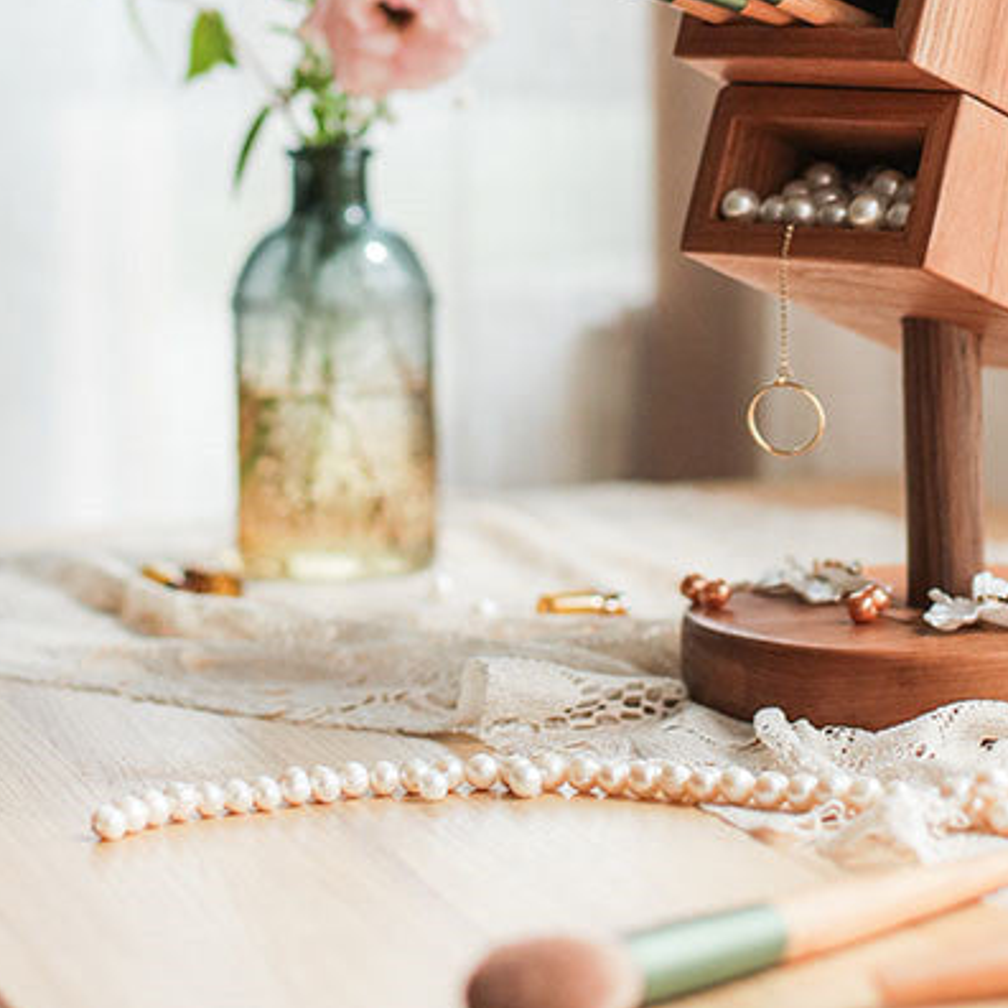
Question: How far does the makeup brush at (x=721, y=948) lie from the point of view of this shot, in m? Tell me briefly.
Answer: Along the camera's viewing axis, the makeup brush at (x=721, y=948) is 0.943 meters out.

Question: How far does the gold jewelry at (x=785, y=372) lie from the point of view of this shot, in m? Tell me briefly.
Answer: Along the camera's viewing axis, the gold jewelry at (x=785, y=372) is 1.188 meters out.

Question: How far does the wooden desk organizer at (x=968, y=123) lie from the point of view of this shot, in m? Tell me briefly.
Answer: Along the camera's viewing axis, the wooden desk organizer at (x=968, y=123) is 1.142 meters out.

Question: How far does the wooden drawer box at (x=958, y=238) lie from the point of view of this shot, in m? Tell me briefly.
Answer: Along the camera's viewing axis, the wooden drawer box at (x=958, y=238) is 1.137 meters out.

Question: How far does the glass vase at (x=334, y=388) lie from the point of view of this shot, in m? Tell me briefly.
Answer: Along the camera's viewing axis, the glass vase at (x=334, y=388) is 1.410 meters out.

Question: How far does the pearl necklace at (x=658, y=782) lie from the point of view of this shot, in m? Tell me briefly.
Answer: Along the camera's viewing axis, the pearl necklace at (x=658, y=782) is 1.100 meters out.

